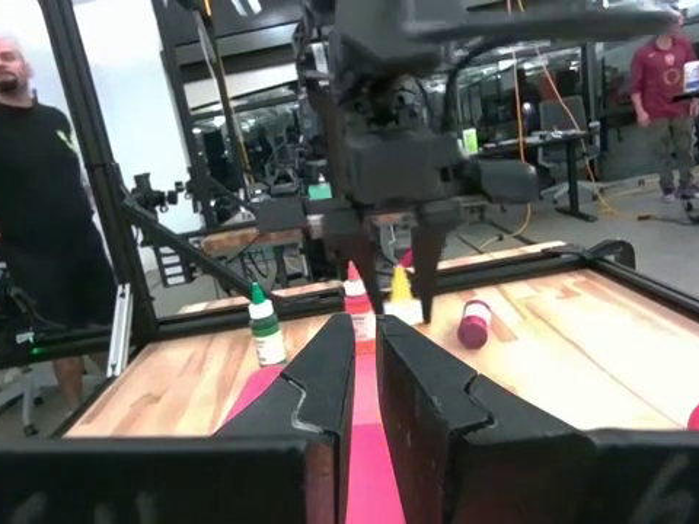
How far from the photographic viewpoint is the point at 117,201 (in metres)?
0.717

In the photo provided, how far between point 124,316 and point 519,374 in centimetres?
58.1

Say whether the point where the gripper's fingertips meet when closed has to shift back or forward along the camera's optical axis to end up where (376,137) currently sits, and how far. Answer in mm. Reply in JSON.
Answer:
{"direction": "forward", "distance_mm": 165}

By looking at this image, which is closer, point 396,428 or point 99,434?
point 396,428

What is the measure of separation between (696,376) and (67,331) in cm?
90.0

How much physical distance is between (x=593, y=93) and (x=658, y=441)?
532.8 centimetres

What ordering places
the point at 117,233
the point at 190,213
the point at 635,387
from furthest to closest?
the point at 190,213 > the point at 117,233 > the point at 635,387

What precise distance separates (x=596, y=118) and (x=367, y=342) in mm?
4904

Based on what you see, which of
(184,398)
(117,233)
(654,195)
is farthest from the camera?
(654,195)

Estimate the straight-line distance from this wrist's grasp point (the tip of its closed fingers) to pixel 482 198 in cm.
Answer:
22.8

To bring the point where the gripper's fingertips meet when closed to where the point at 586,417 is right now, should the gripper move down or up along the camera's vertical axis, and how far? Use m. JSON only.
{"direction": "down", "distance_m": 0.115}

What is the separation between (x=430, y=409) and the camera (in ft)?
0.236

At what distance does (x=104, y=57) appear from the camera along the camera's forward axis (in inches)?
132.34

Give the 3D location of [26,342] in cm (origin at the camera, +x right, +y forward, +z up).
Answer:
(-56.1, 78.9, -14.1)

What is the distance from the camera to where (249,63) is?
475.0 centimetres

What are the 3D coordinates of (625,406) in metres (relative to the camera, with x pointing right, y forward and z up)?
(0.237, 0.418, -0.125)

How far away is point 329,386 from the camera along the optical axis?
2.81 inches

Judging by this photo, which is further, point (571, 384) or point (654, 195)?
point (654, 195)

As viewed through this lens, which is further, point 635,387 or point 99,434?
point 99,434

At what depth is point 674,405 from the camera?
0.410 meters

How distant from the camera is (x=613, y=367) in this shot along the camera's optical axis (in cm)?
48.2

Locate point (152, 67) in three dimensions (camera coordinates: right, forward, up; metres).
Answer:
(-1.477, 3.440, 1.453)

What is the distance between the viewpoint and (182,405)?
0.549m

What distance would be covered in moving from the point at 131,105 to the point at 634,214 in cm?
437.0

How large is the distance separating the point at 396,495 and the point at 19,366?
738 millimetres

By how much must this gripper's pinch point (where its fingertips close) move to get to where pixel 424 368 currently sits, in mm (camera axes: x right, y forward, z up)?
(7, -30, 0)

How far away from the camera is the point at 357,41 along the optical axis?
0.235 metres
